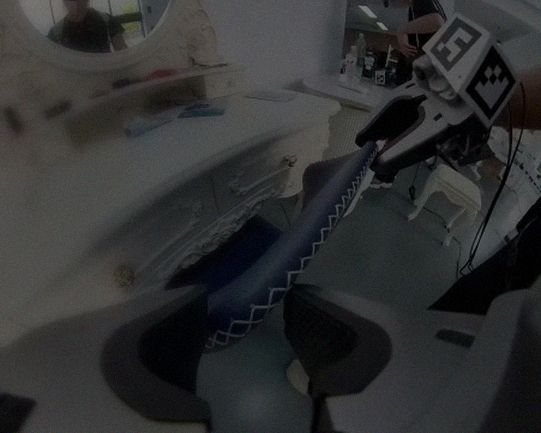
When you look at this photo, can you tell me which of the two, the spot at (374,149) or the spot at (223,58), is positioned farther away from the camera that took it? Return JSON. {"value": "spot at (223,58)"}
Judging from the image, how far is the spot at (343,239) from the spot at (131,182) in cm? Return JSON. {"value_cm": 112.1}
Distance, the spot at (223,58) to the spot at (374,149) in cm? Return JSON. {"value_cm": 65.9}
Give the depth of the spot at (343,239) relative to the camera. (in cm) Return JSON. {"value_cm": 110.1}
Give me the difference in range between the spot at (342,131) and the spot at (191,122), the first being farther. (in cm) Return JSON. {"value_cm": 42.4}
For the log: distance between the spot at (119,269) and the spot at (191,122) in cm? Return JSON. {"value_cm": 31.3}
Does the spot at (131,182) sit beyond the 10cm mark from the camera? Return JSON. {"value": true}
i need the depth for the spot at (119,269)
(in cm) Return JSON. {"value_cm": 20.2}
